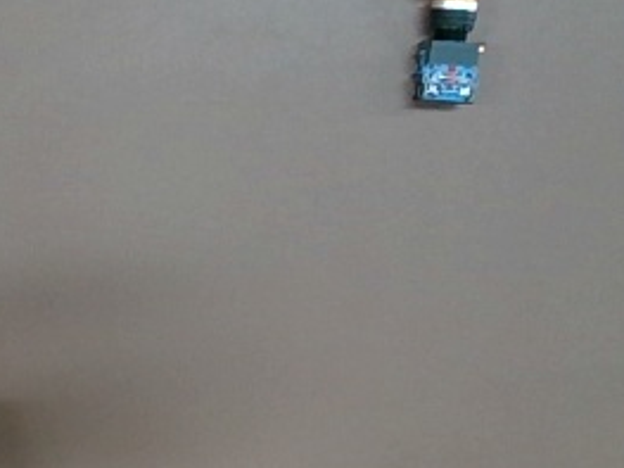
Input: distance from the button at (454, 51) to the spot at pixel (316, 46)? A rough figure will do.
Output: 89 mm.
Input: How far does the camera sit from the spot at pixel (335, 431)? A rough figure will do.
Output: 674 mm.
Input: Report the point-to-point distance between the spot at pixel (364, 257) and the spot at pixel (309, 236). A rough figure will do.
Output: 41 mm.
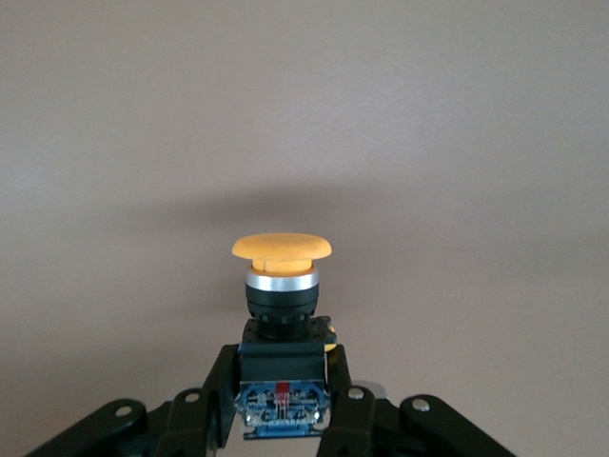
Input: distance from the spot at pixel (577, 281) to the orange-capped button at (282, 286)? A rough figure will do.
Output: 323 mm.
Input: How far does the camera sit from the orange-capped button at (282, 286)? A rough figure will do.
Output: 138 mm.
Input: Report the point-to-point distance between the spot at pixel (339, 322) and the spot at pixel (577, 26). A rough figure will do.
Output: 316 mm.
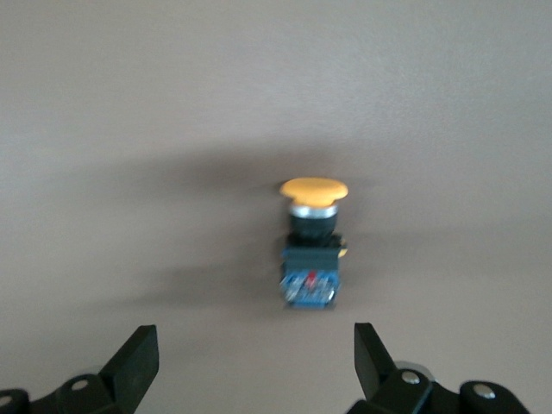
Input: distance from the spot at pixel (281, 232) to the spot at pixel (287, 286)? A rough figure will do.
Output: 38 mm.
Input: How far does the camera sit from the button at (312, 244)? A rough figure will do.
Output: 211 mm.
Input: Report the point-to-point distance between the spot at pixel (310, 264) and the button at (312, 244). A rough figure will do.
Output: 13 mm.
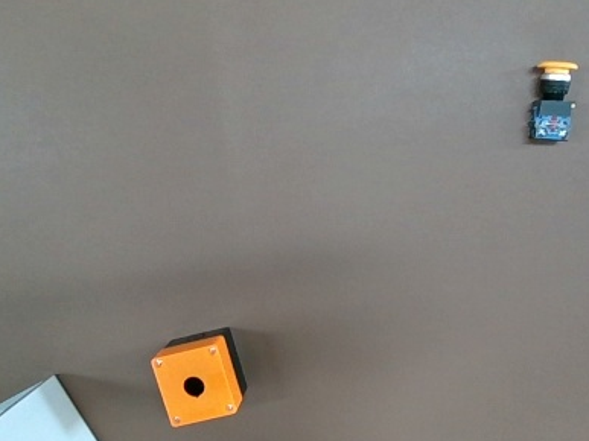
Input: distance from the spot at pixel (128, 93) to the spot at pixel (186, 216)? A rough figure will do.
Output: 141 mm.
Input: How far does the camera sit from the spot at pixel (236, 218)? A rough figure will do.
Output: 650 mm.
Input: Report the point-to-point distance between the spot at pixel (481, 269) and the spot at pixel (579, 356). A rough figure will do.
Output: 152 mm.
